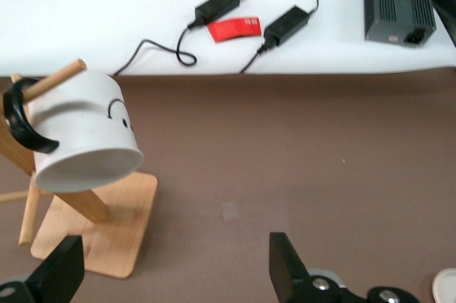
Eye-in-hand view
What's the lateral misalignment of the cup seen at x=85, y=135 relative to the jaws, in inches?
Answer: left: 3.1
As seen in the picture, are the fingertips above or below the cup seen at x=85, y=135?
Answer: below
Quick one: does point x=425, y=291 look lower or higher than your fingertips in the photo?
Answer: lower
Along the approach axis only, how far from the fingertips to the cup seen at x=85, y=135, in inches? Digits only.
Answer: 3.6
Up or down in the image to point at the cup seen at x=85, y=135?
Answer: up
